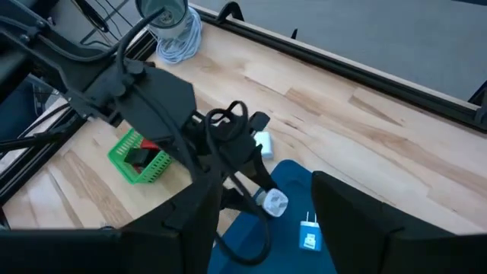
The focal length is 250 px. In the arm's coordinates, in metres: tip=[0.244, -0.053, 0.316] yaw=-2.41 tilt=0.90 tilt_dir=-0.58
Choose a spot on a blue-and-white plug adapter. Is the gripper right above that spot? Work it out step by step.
Blue-and-white plug adapter: at (310, 232)
Going straight down, the gripper lands at: (313, 245)
Gap right in the image ≈ -0.002 m
Gap up in the image ≈ 0.018 m
Image right, in the arm's axes = (cos(yaw), sin(yaw)) = (cos(-2.41), sin(-2.41)) = (-0.744, -0.668)
Image up, in the arm's axes = (-sin(yaw), cos(yaw)) = (0.668, -0.744)
Move = gap right × image right + gap up × image up = -0.002 × (-0.744, -0.668) + 0.018 × (0.668, -0.744) = (0.014, -0.012) m
Goal = tip + move = (0.244, -0.053) + (0.014, -0.012) = (0.258, -0.065) m
Distance to move = √(0.014² + (-0.012)²) = 0.018 m
Lined up (within 0.02 m)? 0.018 < 0.02, so yes
